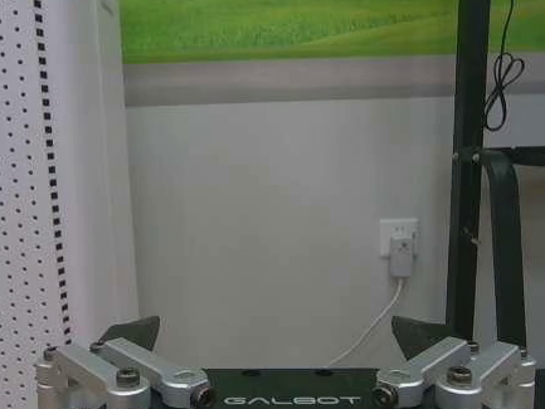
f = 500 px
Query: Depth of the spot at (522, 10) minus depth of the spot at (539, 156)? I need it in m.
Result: Approximately 0.238 meters.
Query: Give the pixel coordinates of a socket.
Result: (397, 228)
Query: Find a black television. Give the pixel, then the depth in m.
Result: No black television visible.
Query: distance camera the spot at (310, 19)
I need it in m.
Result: Approximately 1.019 meters.
